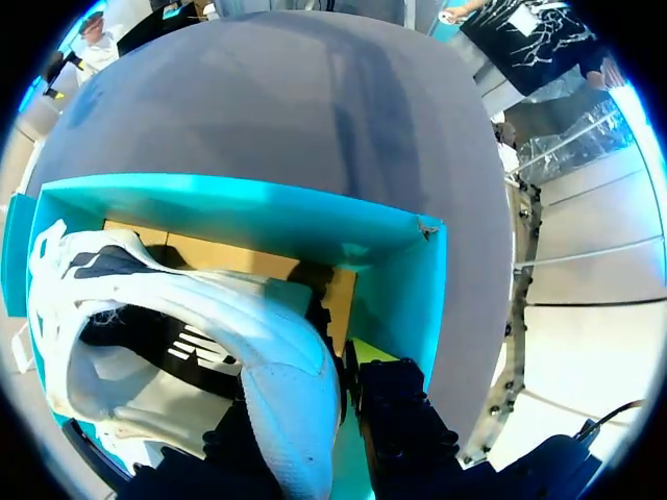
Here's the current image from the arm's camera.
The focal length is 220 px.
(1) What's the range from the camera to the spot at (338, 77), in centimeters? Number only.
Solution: 25.8
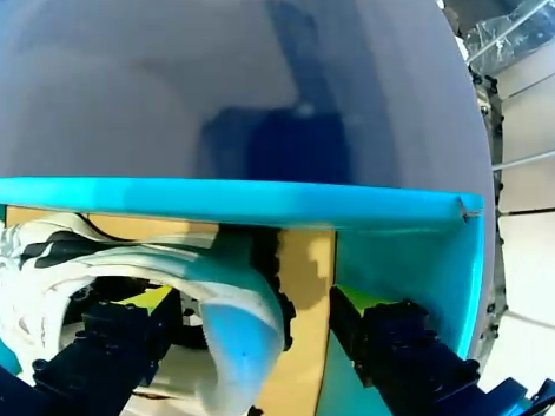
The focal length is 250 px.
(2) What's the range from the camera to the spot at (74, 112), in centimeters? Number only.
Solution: 17.8
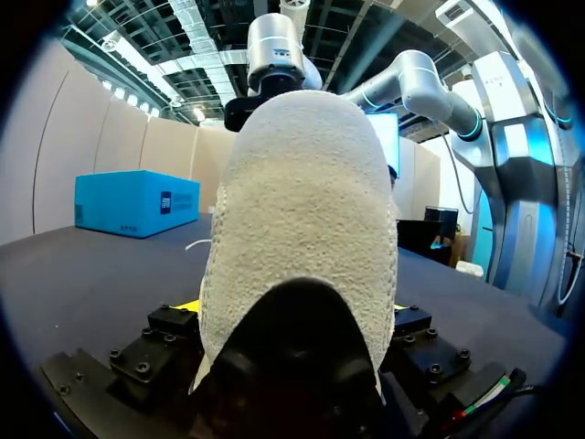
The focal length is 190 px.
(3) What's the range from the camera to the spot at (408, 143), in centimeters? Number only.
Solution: 210.4
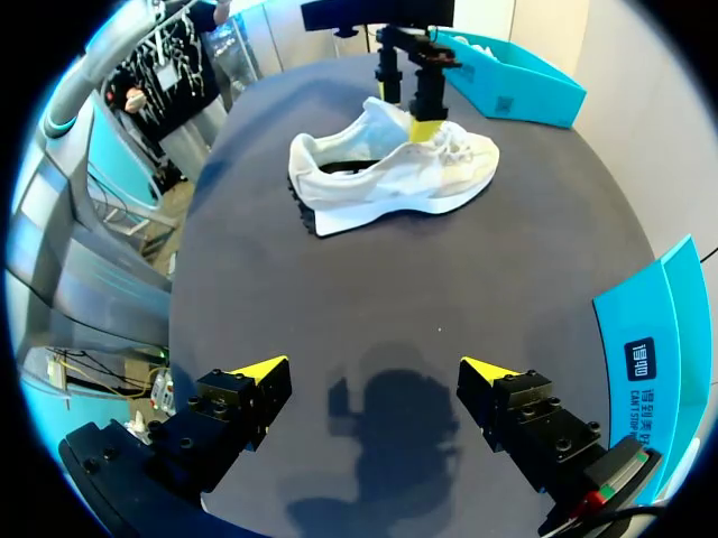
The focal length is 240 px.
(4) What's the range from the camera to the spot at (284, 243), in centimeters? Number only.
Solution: 30.0
